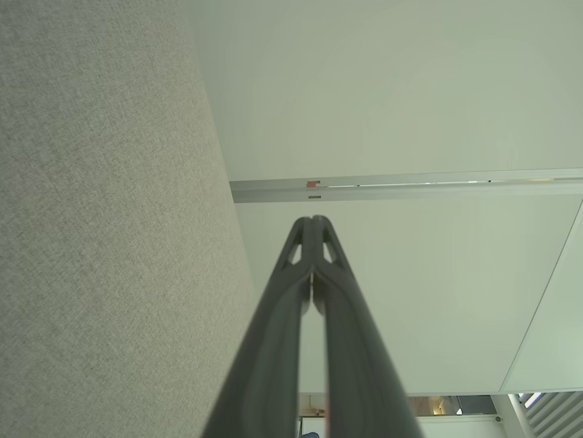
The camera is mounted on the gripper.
Input: Tell me the distance between the camera and the spot at (321, 62).
Output: Approximately 53.1 cm.
Input: Distance, the spot at (178, 234) to the spot at (114, 249)?
Output: Approximately 8.7 cm.
Input: Can you measure the spot at (34, 378) to the spot at (121, 364)?
Output: Approximately 6.8 cm.
Input: Estimate the camera's range to the spot at (34, 378).
Output: Approximately 16.1 cm.
